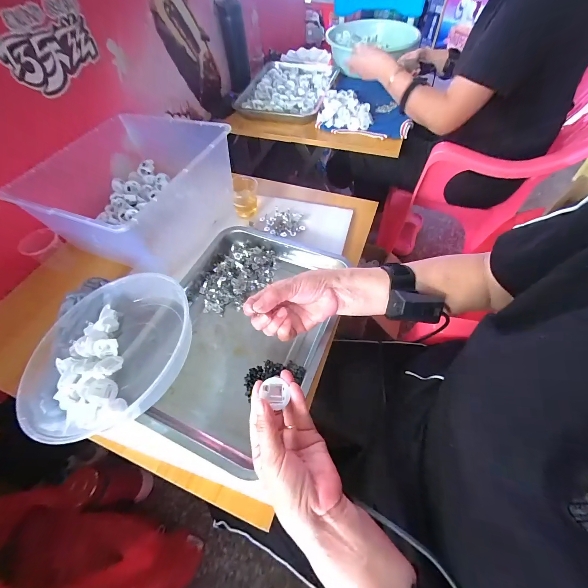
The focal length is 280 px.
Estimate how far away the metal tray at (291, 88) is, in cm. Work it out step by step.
Edge pixels: (233, 106), (337, 71)
Real span ≈ 33.7 cm
Apparent span = sqrt((337 - 233)^2 + (106 - 71)^2) = 110 px
Distance from the camera = focal length * real span / apparent span = 280 * 33.7 / 110 = 85.8 cm
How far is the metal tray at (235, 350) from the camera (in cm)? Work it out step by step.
Edge pixels: (280, 238), (208, 462)
Real span ≈ 38.3 cm
Apparent span = sqrt((280 - 208)^2 + (462 - 238)^2) = 235 px
Distance from the camera = focal length * real span / apparent span = 280 * 38.3 / 235 = 45.6 cm
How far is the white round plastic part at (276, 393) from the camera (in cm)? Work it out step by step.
Edge pixels: (262, 382), (287, 405)
Real span ≈ 3.8 cm
Apparent span = sqrt((287 - 262)^2 + (405 - 382)^2) = 34 px
Distance from the camera = focal length * real span / apparent span = 280 * 3.8 / 34 = 31.3 cm
